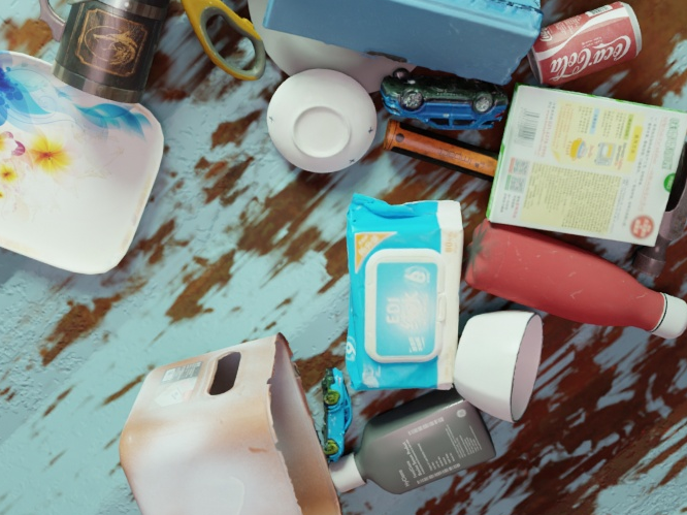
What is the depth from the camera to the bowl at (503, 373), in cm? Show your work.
Edge pixels: (508, 310), (508, 422)
Physical size across the view ~ 11.3 cm
Size in the image = 422 - 310 = 112 px
Focal length ~ 950 px
Depth = focal length * physical size / size in the image = 950 * 11.3 / 112 = 95.8 cm
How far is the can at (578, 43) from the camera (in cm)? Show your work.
Edge pixels: (529, 64), (639, 24)
Physical size across the view ~ 10.8 cm
Size in the image = sqrt((639 - 529)**2 + (64 - 24)**2) = 117 px
Depth = focal length * physical size / size in the image = 950 * 10.8 / 117 = 87.7 cm
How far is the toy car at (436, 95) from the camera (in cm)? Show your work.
Edge pixels: (380, 88), (505, 113)
Physical size across the view ~ 11.9 cm
Size in the image = sqrt((505 - 380)**2 + (113 - 88)**2) = 127 px
Depth = focal length * physical size / size in the image = 950 * 11.9 / 127 = 89.0 cm
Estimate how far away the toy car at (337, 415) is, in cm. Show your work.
Edge pixels: (332, 367), (335, 462)
Physical size across the view ~ 10.0 cm
Size in the image = sqrt((335 - 332)**2 + (462 - 367)**2) = 95 px
Depth = focal length * physical size / size in the image = 950 * 10.0 / 95 = 100.0 cm
